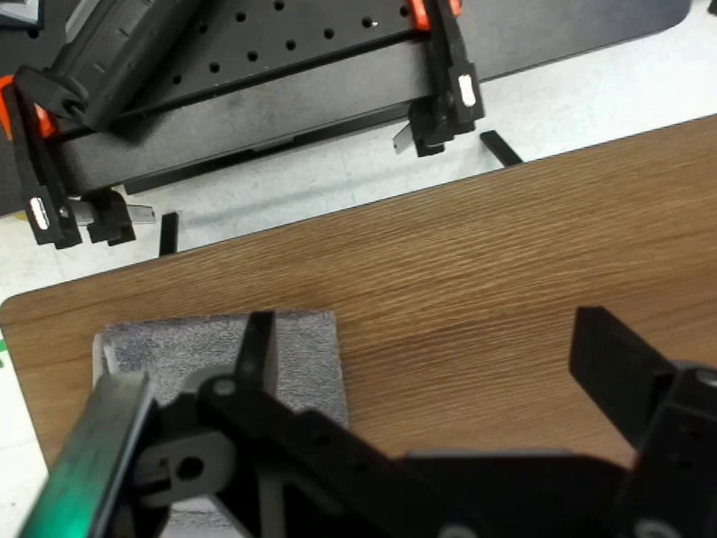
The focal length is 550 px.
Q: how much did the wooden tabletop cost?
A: can't tell from a photo
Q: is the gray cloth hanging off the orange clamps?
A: No, it's lying on the wooden surface.
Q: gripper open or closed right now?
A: open
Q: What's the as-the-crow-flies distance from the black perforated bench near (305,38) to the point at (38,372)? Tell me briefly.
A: They're about 30.7cm apart.
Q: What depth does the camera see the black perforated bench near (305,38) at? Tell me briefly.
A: Approximately 33.9cm.
